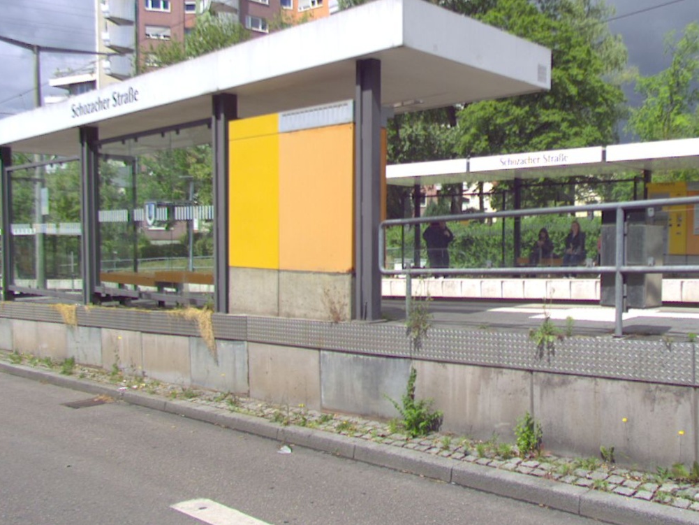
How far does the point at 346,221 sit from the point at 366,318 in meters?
0.88

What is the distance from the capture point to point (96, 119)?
32.8ft

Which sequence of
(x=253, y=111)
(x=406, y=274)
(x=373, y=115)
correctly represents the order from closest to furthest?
(x=406, y=274) < (x=373, y=115) < (x=253, y=111)

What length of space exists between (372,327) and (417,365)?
59 cm

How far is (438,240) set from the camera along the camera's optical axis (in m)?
18.9

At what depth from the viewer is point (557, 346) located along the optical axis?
4.74 metres

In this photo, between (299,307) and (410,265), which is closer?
(410,265)

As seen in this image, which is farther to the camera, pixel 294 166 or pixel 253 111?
pixel 253 111

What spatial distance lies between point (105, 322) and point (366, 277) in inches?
202

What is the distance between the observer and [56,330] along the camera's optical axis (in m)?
11.4

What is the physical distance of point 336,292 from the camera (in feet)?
21.4

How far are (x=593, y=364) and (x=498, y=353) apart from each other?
79 cm

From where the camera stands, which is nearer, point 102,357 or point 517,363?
point 517,363

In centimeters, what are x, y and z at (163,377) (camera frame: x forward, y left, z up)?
(888, 227, -137)

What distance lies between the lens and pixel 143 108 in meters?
9.03

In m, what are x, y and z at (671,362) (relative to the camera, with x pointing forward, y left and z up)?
(4.13, -2.00, -0.60)

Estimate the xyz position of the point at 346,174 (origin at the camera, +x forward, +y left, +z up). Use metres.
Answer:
(6.43, 0.01, 0.78)

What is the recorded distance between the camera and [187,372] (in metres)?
8.50

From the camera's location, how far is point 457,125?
37.3 m

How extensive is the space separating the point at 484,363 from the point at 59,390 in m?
6.46

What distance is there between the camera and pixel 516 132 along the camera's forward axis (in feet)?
112

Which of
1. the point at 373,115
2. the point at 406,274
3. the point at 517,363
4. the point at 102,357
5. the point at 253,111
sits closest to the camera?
the point at 517,363

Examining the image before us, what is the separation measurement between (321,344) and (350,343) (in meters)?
0.42
